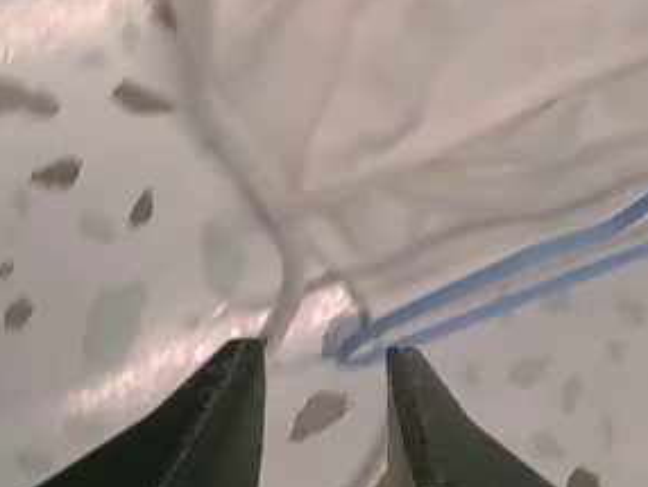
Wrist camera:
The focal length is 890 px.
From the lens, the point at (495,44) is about 282 mm away.
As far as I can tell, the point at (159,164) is 257 mm from the camera.
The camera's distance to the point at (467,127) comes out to 286 mm.
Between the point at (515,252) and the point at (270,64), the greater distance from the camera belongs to the point at (515,252).
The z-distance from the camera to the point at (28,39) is 242 mm.
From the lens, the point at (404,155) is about 279 mm away.
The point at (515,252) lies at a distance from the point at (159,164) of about 123 mm.
